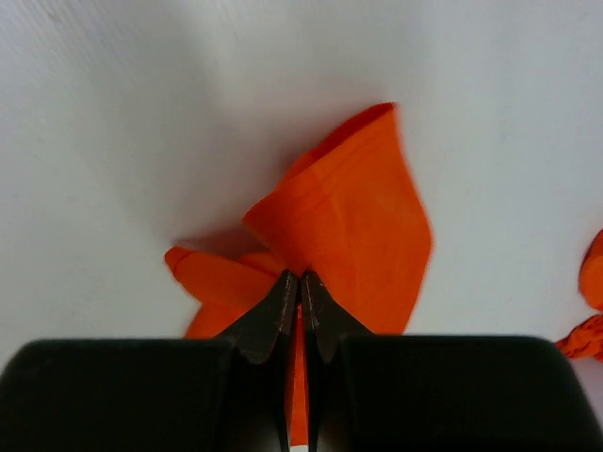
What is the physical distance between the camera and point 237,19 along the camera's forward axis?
18.3 centimetres

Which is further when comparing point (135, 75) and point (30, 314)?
point (30, 314)

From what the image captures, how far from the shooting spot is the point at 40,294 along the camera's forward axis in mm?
243

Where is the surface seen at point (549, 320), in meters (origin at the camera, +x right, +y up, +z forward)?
(0.343, -0.131, 0.500)

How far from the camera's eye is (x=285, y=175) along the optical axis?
243mm

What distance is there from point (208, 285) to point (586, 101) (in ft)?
1.026

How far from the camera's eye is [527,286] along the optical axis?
0.429 meters

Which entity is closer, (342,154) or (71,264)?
(342,154)

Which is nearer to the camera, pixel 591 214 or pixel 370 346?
pixel 370 346

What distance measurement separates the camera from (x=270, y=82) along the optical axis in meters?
0.206

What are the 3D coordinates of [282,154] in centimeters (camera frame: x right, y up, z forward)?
(-1.0, 4.4, 23.5)

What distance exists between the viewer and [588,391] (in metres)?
0.548

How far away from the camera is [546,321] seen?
19.66 inches

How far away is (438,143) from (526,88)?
0.072 m

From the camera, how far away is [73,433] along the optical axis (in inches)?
1.12

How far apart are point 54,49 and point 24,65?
15 millimetres

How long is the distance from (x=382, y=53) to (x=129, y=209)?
0.177 metres
